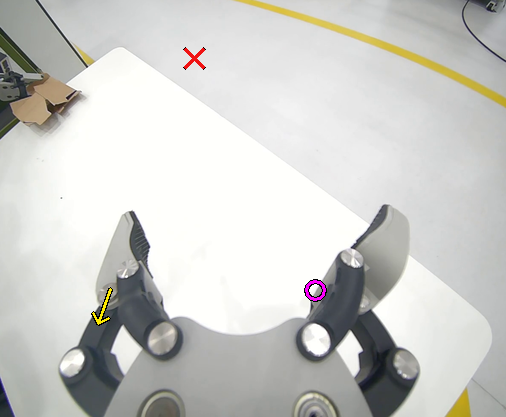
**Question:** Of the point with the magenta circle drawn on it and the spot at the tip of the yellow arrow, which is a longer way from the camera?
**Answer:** point with the magenta circle drawn on it

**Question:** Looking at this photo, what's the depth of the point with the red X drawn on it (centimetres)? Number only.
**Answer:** 144.5

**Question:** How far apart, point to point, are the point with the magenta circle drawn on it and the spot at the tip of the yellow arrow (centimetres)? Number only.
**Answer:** 24.7

